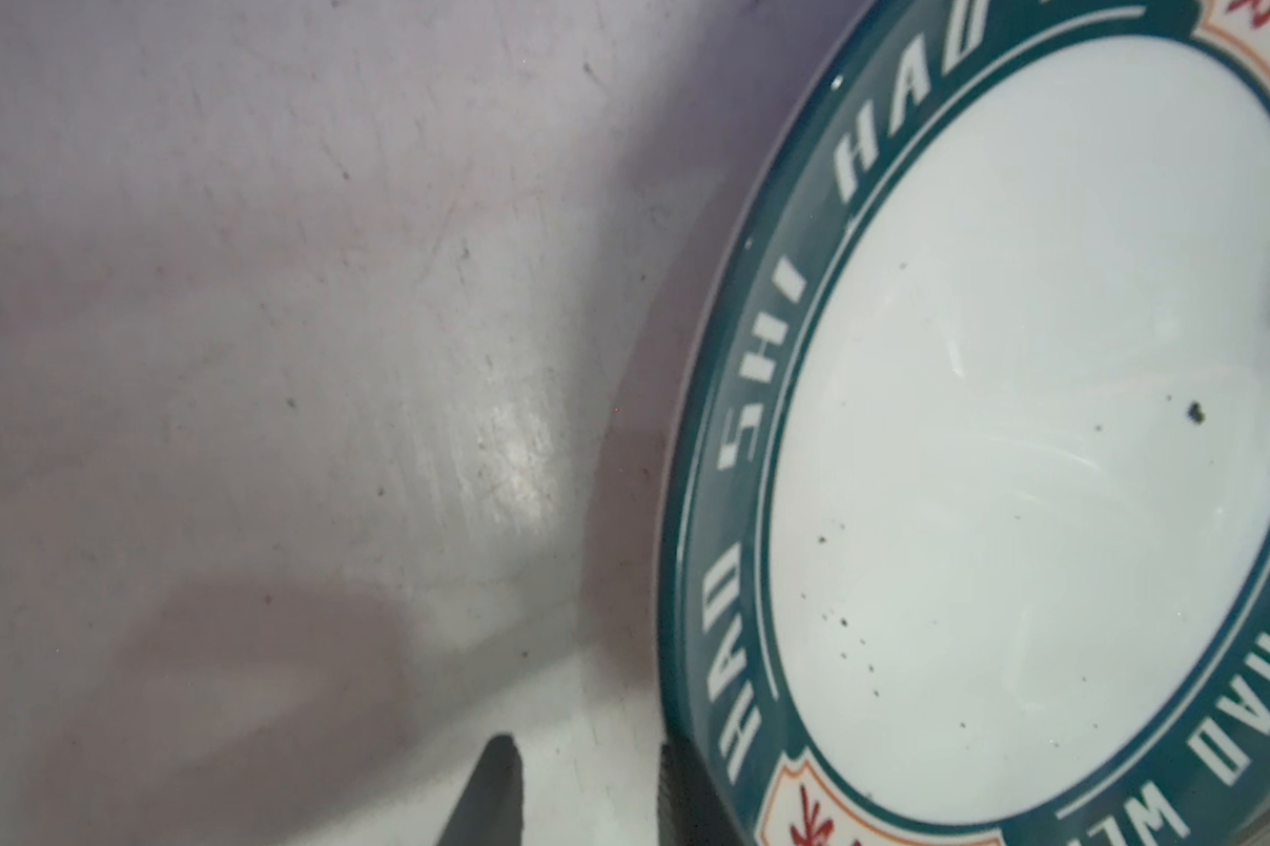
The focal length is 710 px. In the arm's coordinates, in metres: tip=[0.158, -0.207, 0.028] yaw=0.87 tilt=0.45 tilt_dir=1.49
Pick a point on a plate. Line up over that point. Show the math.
Plate: pixel (1050, 490)
Spot straight below the gripper: (532, 692)
Error right in the image ≈ 0.104 m
Error up in the image ≈ 0.021 m
Image right, in the arm's axes = (cos(yaw), sin(yaw)) = (cos(0.87), sin(0.87)) = (0.645, 0.764)
Image up, in the arm's axes = (-sin(yaw), cos(yaw)) = (-0.764, 0.645)
Move = error right × image right + error up × image up = 0.104 × (0.645, 0.764) + 0.021 × (-0.764, 0.645) = (0.051, 0.093) m
Goal = tip + move = (0.158, -0.207) + (0.051, 0.093) = (0.209, -0.114) m
Length of the move = √(0.051² + 0.093²) = 0.106 m
Already lined up (within 0.02 m)? 0.106 ≥ 0.02, so no
